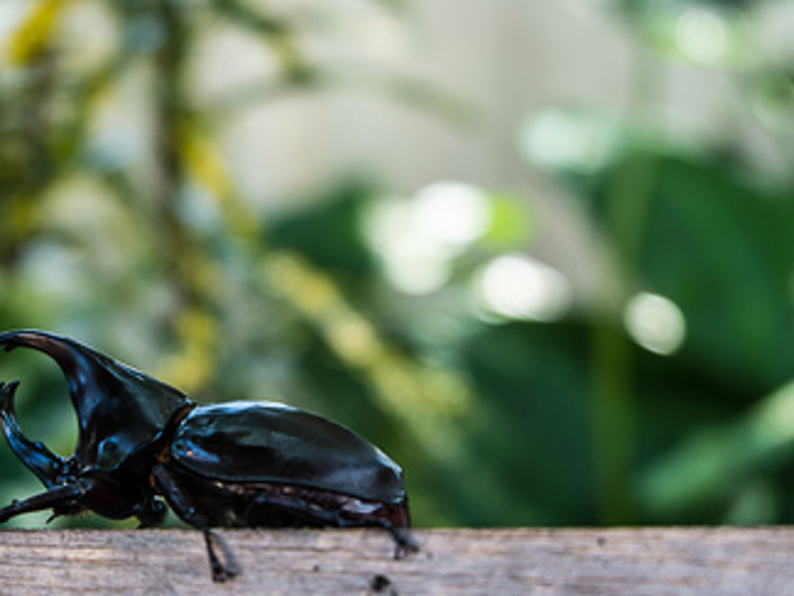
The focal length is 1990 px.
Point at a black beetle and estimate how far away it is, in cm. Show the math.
Location: (189, 459)
Edge pixels: (3, 430), (400, 489)
Size in pixels = sqrt((400 - 3)^2 + (489 - 430)^2) = 401 px
Physical size ≈ 5.2 cm
Distance from the camera = focal length * physical size / size in pixels = 1990 * 5.2 / 401 = 25.8 cm
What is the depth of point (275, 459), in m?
0.253
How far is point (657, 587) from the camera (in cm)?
22.9
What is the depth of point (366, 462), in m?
0.252
